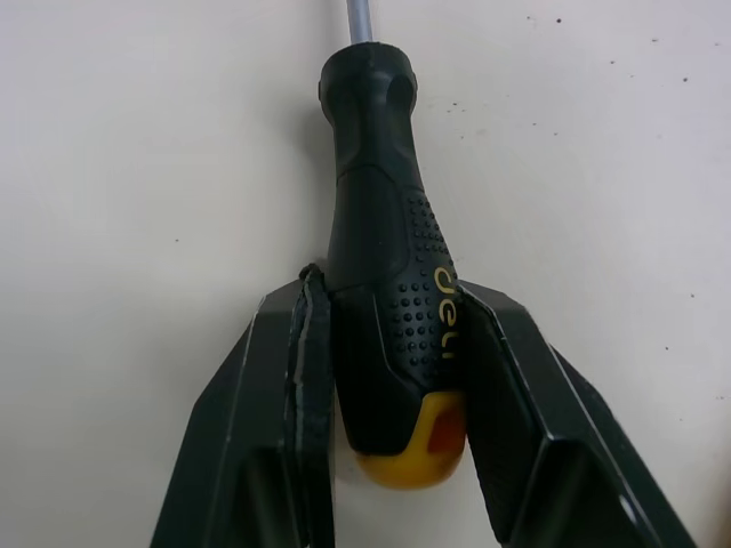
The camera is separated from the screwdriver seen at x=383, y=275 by 3.1 in.
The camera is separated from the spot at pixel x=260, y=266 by 3.9 in.
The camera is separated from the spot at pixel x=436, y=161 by 4.2 in.
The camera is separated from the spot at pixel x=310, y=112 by 4.1 in.
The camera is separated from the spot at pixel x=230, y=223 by 4.0 in.
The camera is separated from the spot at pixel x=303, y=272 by 3.8 in.
